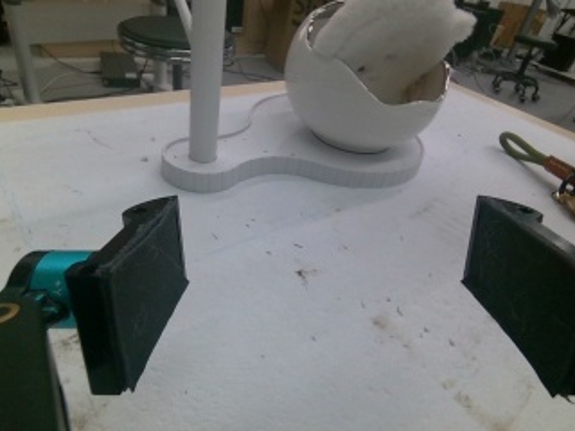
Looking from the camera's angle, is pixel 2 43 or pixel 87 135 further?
pixel 2 43

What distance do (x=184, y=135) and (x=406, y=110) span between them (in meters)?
0.188

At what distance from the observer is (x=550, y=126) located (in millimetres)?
564

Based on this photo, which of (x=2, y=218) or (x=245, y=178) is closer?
(x=2, y=218)

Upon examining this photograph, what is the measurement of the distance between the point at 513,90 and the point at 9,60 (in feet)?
11.791

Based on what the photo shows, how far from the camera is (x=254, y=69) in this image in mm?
2596

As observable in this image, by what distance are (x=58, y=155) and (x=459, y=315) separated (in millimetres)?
293

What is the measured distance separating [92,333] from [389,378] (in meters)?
0.151

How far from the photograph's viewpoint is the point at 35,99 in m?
1.580

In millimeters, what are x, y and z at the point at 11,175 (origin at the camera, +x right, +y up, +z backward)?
(-183, 27, -258)

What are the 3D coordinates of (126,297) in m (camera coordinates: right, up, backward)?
(-0.030, -0.015, -0.072)

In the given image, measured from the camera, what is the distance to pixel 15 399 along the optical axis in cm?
4.6

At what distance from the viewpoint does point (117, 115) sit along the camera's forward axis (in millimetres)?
354

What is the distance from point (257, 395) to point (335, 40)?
0.760 ft

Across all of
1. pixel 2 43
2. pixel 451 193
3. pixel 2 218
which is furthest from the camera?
pixel 2 43

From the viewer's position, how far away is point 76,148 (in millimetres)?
298

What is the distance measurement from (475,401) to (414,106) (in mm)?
201

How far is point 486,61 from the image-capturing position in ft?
11.563

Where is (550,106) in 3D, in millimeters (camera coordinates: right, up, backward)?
(2064, 853, -3014)

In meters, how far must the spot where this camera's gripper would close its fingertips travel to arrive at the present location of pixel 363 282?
0.127

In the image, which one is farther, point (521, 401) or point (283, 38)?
point (283, 38)

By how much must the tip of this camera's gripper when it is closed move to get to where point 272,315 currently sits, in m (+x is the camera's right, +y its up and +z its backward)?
(-0.019, -0.044, -0.088)

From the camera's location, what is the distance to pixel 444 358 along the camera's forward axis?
19.7 centimetres

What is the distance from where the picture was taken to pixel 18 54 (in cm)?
147.2

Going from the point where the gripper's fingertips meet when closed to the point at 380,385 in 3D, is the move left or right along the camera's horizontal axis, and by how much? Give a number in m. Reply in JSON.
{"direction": "right", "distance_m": 0.032}

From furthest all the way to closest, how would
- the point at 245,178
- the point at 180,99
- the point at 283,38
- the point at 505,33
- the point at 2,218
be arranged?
the point at 505,33 → the point at 283,38 → the point at 180,99 → the point at 245,178 → the point at 2,218

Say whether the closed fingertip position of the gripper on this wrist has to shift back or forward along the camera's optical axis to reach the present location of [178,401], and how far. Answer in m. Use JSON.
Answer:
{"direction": "forward", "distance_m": 0.045}
